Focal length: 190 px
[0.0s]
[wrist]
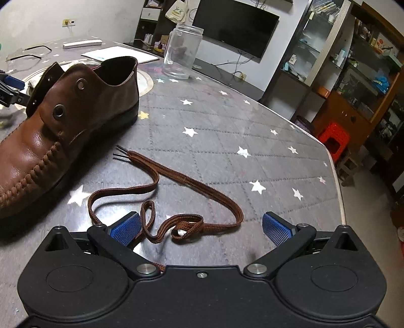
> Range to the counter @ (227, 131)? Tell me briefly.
Approximately 31.3 centimeters.
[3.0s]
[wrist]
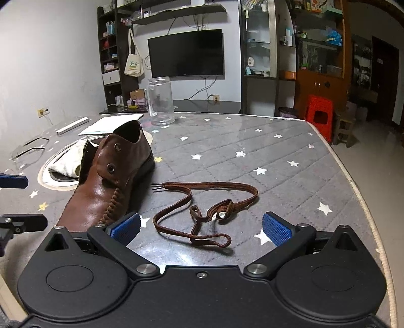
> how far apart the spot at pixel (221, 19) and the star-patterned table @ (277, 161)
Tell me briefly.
~229.1 centimeters
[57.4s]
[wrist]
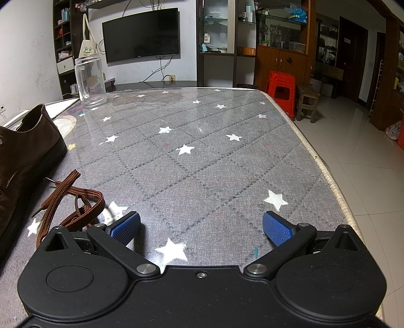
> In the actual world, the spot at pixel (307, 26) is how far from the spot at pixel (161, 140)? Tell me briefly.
Roughly 247.6 centimeters in a straight line.
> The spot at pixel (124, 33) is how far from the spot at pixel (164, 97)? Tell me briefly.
Roughly 217.2 centimeters in a straight line.
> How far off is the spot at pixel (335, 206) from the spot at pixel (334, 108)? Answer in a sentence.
It comes to 338.1 centimeters.
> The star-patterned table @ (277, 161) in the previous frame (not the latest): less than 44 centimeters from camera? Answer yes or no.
Yes.
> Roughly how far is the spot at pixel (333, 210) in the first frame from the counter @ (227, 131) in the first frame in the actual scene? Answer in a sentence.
It comes to 23.3 centimeters.
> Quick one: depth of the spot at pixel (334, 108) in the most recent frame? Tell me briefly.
255.2 centimeters, roughly.
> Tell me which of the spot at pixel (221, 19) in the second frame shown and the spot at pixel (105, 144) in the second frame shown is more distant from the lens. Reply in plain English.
Looks like the spot at pixel (221, 19) in the second frame shown.
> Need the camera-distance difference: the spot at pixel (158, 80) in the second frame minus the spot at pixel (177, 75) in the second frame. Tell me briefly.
-182.8 centimeters, approximately.
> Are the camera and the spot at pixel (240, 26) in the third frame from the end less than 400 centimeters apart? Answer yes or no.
Yes.
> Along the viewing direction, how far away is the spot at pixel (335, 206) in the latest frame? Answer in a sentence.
The camera is 15.7 centimeters from the spot at pixel (335, 206) in the latest frame.
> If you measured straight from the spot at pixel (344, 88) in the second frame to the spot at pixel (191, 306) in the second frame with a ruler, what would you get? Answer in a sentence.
I'd say 268.5 centimeters.
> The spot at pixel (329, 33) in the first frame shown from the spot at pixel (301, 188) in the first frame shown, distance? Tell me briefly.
182.9 centimeters or so.
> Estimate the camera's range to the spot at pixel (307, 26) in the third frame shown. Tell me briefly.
Depth: 152.3 centimeters.
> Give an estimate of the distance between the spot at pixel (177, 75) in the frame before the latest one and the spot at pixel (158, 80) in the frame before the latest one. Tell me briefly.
About 208.9 centimeters, straight-line.
